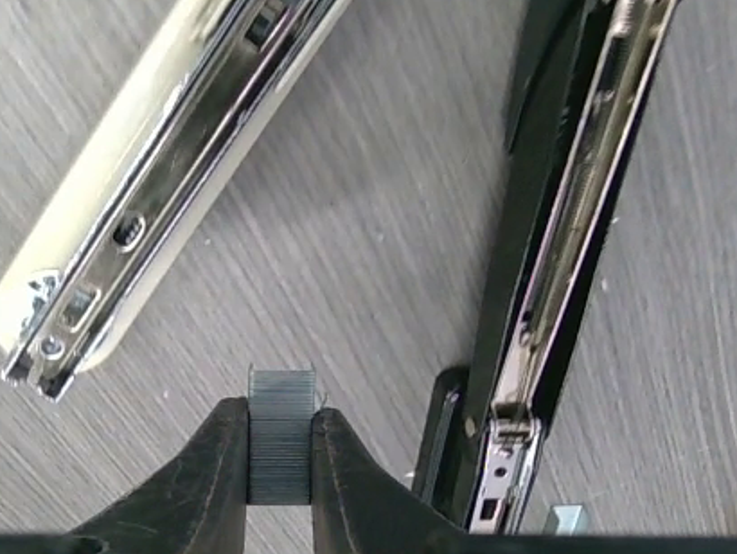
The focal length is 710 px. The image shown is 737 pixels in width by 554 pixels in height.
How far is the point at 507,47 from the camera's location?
18.9cm

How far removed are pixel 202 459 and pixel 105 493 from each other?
14.7 cm

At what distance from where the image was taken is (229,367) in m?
0.214

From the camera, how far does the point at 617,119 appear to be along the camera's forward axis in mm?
177

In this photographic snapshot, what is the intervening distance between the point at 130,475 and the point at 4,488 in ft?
0.138

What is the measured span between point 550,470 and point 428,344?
0.254 feet

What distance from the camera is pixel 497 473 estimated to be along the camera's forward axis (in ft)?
0.721

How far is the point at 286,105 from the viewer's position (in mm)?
183

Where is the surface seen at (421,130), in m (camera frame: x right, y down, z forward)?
(0.014, -0.039, 0.193)

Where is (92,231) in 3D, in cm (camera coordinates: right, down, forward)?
(-6.5, -1.1, 16.0)

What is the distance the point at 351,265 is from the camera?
0.679 ft

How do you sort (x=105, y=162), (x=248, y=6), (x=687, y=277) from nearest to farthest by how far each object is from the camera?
(x=248, y=6), (x=105, y=162), (x=687, y=277)

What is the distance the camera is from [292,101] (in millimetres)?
183

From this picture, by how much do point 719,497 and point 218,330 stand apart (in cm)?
21.0

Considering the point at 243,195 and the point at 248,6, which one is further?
the point at 243,195

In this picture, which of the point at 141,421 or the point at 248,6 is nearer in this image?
the point at 248,6

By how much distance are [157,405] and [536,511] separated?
0.149 meters

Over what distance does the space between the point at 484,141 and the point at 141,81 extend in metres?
0.092

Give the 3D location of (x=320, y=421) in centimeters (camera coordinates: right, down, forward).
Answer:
(-0.9, 2.7, 12.8)

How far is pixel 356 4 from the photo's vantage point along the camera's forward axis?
17.6cm

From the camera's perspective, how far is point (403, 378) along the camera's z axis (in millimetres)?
229

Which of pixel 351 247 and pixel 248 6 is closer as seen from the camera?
pixel 248 6

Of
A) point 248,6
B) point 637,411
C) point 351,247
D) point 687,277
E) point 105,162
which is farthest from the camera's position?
point 637,411
